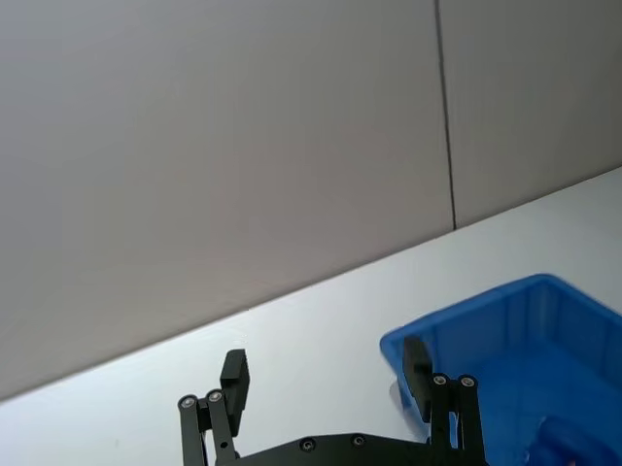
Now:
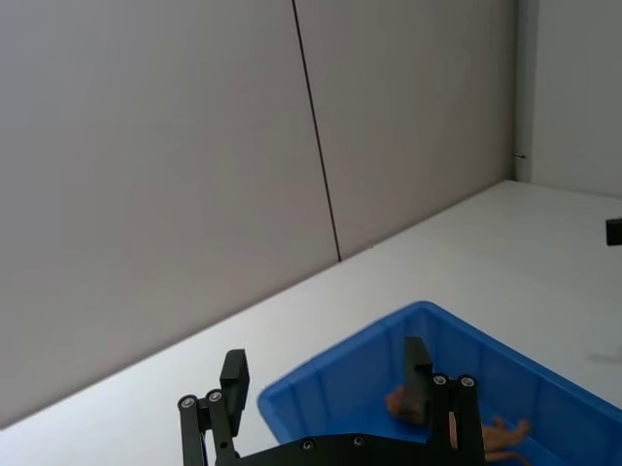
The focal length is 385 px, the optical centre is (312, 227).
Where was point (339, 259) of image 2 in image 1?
[454, 227]
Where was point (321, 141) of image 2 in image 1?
[445, 108]
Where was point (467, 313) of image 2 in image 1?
[595, 291]
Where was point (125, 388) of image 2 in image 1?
[261, 322]
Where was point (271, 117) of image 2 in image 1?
[398, 85]
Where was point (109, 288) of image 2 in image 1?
[250, 238]
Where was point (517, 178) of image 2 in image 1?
out of view
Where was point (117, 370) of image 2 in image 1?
[252, 307]
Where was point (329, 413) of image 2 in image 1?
[442, 364]
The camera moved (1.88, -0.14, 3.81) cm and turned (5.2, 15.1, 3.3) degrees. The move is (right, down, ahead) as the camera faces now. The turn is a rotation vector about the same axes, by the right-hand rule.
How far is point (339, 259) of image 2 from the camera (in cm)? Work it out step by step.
Same point in image 1: (454, 227)
Lens distortion: small
Corrected for the turn = (454, 227) rotated by (-5.2, -15.1, -3.3) degrees = (348, 256)
Shift in x = 348 - 339 = 9 px, too small to triangulate
Estimated depth ≈ 60.4 cm
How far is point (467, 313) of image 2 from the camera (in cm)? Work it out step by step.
Same point in image 1: (595, 291)
Lens distortion: small
Corrected for the turn = (595, 291) rotated by (-5.2, -15.1, -3.3) degrees = (468, 304)
Shift in y = 304 - 313 = -9 px, too small to triangulate
Estimated depth ≈ 43.0 cm
